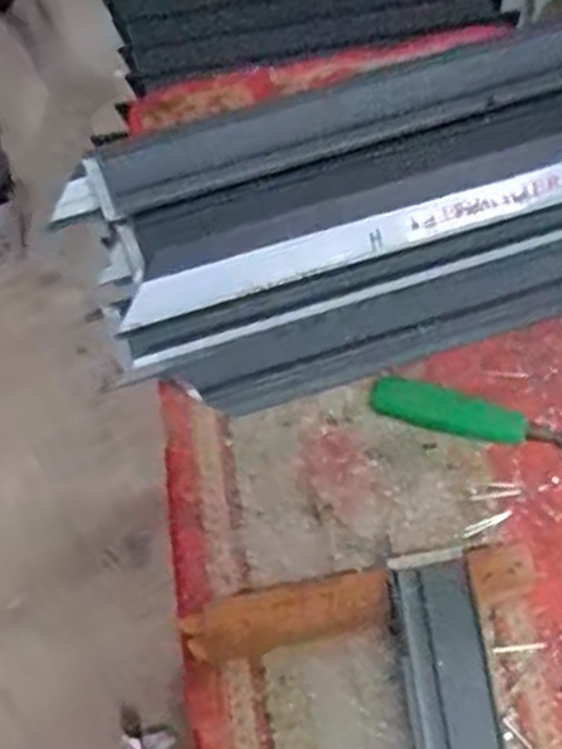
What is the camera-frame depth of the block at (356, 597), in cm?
56.6
